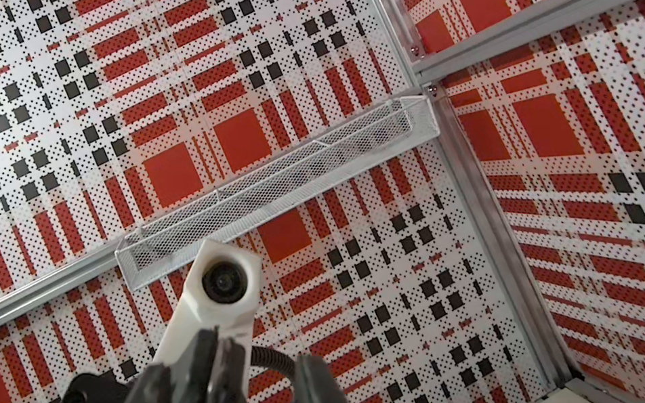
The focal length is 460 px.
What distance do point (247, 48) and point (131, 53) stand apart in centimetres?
17.8

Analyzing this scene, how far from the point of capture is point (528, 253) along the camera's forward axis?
747mm

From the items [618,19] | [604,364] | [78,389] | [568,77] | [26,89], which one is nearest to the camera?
[78,389]

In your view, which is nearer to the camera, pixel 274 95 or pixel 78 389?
pixel 78 389

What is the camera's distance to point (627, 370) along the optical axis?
698 millimetres

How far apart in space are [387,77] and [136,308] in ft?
1.65

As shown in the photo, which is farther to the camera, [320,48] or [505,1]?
[320,48]

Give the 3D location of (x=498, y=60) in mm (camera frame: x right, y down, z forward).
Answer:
(207, -164, 592)

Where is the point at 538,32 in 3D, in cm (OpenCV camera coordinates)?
(20.6, -15.8, 48.2)

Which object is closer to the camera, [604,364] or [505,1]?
[505,1]

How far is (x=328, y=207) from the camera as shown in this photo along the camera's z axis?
71.7 centimetres

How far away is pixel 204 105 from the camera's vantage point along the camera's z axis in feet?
2.17

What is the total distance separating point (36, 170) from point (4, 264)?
0.441 ft

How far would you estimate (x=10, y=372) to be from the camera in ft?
1.99

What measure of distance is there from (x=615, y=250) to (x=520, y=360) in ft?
0.87

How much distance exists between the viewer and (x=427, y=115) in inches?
24.77

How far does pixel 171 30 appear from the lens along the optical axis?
2.106 ft

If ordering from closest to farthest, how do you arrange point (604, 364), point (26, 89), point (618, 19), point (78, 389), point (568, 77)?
point (78, 389) < point (618, 19) < point (568, 77) < point (26, 89) < point (604, 364)

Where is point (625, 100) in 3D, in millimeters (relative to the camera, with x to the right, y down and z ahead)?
(276, -94, 486)

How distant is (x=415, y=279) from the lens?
75.6 cm

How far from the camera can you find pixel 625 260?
59.9 cm

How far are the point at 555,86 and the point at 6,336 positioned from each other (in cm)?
76.1

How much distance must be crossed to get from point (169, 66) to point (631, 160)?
1.842 feet
